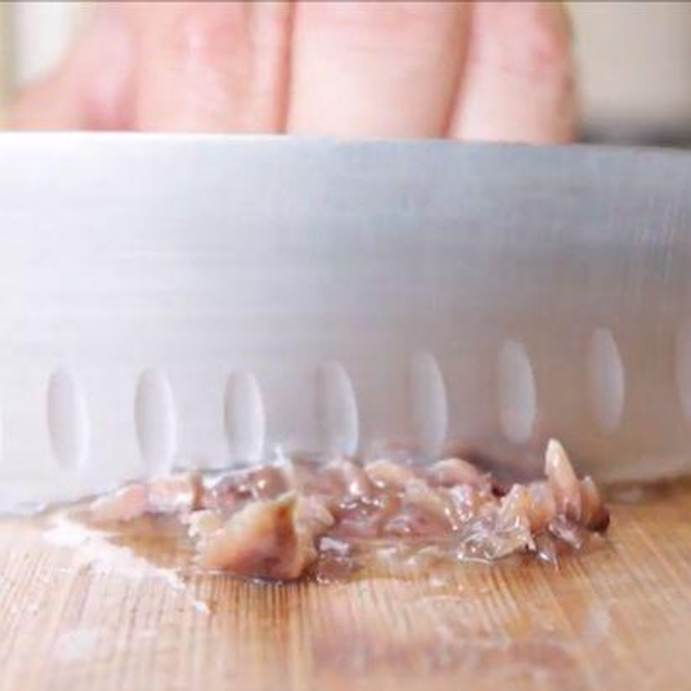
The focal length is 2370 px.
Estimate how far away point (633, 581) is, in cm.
26.0
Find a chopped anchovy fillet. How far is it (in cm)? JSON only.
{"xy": [368, 513], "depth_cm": 27.6}
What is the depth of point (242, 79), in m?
0.353
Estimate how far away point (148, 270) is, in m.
0.288
